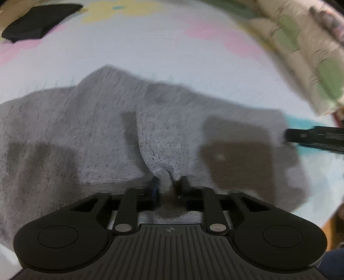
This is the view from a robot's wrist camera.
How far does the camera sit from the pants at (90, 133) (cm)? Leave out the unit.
17.4
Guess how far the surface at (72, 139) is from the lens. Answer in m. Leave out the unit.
0.167
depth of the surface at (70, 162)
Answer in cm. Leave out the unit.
15.8
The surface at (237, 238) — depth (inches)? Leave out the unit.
2.2
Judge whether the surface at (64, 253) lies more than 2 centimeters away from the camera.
Yes
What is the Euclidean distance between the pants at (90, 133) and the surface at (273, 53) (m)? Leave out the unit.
0.682
